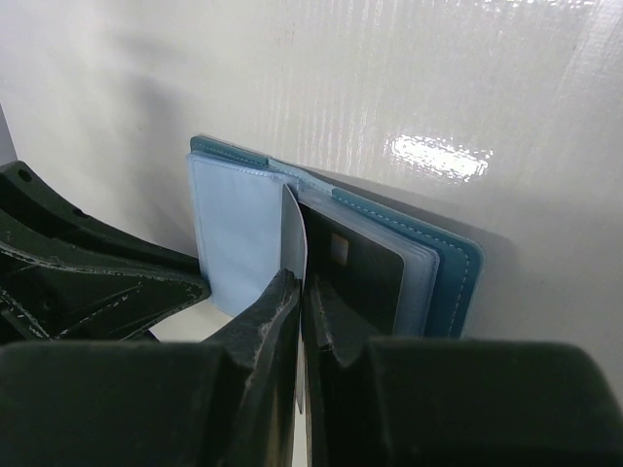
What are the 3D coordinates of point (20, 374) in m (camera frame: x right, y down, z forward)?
(-0.024, 0.012, 0.031)

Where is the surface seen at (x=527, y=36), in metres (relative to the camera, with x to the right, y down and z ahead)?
(0.053, -0.047, 0.092)

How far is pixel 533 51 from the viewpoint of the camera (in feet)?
0.303

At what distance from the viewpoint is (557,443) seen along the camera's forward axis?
0.093 ft

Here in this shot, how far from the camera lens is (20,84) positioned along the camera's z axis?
37.8cm

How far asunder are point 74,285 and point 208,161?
97mm

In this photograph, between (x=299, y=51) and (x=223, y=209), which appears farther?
(x=223, y=209)

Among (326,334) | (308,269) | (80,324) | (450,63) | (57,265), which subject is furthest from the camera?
(80,324)

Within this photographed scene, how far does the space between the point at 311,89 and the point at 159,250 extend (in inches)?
5.47

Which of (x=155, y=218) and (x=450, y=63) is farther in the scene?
(x=155, y=218)

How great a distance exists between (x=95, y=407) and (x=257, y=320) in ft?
0.201

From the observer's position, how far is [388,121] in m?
0.124

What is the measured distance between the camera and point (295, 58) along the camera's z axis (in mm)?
141

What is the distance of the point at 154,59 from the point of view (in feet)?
0.664

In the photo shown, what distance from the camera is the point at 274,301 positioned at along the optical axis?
0.104 m

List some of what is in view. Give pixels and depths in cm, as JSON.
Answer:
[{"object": "holder", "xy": [453, 268], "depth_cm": 11.7}]

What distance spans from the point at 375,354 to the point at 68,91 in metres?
0.351

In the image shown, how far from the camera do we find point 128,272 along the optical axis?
202mm
